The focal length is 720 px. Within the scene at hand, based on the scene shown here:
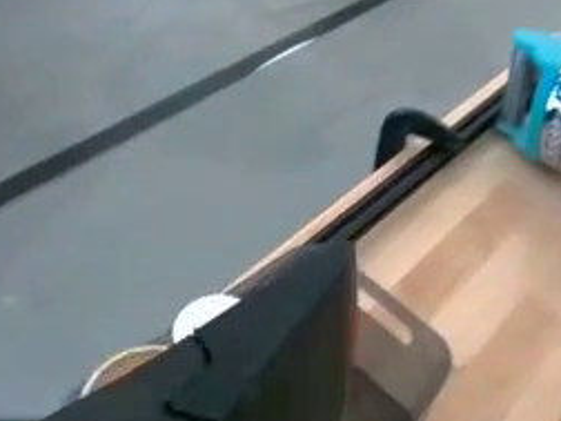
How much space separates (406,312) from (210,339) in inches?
16.23

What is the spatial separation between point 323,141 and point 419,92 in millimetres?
393

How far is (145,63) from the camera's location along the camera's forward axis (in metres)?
2.262

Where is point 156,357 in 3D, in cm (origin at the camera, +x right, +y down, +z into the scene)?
(-1.2, 1.4, 7.7)

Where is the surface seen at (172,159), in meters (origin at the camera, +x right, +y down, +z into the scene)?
(-0.267, -0.136, 1.964)

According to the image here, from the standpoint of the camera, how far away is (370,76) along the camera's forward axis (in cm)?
224.5

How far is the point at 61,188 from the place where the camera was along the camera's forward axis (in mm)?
1893

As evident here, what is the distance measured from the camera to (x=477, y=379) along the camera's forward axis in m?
0.525

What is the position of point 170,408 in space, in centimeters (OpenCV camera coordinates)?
(-0.9, 1.7, 6.6)

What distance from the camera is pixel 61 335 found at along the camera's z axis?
1.599 m

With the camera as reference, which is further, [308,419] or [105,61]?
[105,61]

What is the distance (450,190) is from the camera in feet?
2.181

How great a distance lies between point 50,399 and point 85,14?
1372 millimetres

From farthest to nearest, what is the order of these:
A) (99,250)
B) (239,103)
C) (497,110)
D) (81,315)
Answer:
(239,103) → (99,250) → (81,315) → (497,110)

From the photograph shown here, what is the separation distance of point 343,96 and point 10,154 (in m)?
0.890

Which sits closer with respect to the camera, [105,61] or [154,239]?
[154,239]

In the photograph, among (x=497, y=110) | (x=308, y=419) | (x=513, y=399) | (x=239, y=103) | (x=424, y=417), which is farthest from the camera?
(x=239, y=103)

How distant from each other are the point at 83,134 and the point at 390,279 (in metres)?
1.581

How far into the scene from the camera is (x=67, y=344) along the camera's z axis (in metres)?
1.581

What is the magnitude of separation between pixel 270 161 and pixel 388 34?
0.764 m

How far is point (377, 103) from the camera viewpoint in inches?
84.31

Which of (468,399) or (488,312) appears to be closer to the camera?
(468,399)

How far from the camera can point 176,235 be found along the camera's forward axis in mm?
1783
